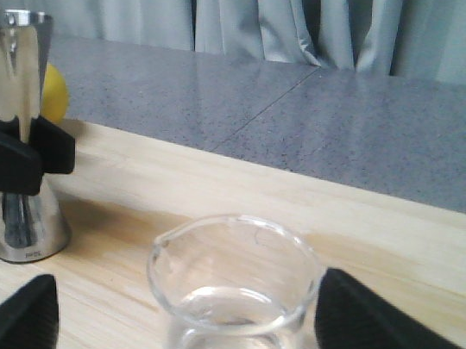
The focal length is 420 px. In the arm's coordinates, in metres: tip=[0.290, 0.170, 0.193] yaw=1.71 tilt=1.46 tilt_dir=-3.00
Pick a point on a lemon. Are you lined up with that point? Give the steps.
Lemon: pixel (54, 90)
Going straight down, the gripper lands at: (199, 344)
Gap right in the image ≈ -0.102 m
Gap up in the image ≈ 0.234 m
Image right, in the arm's axes = (cos(yaw), sin(yaw)) = (cos(1.71), sin(1.71)) = (-0.139, 0.990)
Image up, in the arm's axes = (-sin(yaw), cos(yaw)) = (-0.990, -0.139)
Move = gap right × image right + gap up × image up = -0.102 × (-0.139, 0.990) + 0.234 × (-0.990, -0.139) = (-0.217, -0.134) m
New position = tip + move = (0.290, 0.170) + (-0.217, -0.134) = (0.073, 0.036) m
Distance to move = √((-0.217)² + (-0.134)²) = 0.255 m
Lined up (within 0.02 m)? 0.255 ≥ 0.02, so no
